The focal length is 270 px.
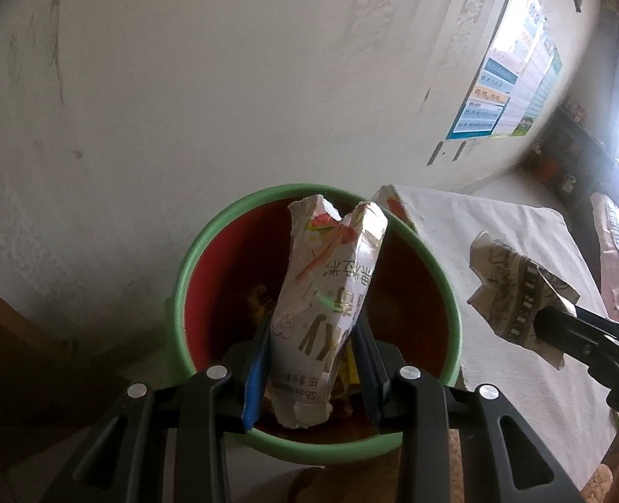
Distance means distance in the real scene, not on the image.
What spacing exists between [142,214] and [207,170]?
107mm

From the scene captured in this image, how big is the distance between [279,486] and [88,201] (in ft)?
2.103

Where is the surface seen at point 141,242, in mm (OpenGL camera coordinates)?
(-248, 15, -342)

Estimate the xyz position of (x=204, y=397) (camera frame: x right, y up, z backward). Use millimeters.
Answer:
(-29, -40, -62)

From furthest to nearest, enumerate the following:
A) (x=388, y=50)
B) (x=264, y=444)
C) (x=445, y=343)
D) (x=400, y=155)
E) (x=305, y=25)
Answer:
(x=400, y=155) → (x=388, y=50) → (x=305, y=25) → (x=445, y=343) → (x=264, y=444)

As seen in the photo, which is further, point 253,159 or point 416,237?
point 253,159

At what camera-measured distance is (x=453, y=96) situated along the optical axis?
49.1 cm

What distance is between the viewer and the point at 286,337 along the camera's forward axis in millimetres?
95

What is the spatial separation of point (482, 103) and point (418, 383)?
0.847 metres

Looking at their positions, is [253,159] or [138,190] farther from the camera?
[253,159]

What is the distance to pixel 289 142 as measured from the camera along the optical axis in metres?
0.372

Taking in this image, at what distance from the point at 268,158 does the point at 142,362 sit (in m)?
0.576

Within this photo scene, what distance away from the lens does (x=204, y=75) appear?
22.6cm

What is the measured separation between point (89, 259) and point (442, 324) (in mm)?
446

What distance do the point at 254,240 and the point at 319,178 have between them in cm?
24.7

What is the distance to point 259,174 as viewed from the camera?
0.388 m

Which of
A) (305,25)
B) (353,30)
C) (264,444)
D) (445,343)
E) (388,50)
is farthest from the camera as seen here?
(388,50)

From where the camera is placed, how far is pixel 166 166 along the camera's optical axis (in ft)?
0.935

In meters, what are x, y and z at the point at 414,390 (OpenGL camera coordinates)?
(0.029, -0.039, -0.064)

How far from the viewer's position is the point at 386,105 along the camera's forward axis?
1.358ft

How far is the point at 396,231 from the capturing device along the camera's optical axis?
0.259 metres

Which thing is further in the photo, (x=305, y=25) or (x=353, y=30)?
(x=353, y=30)

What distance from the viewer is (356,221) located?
110mm
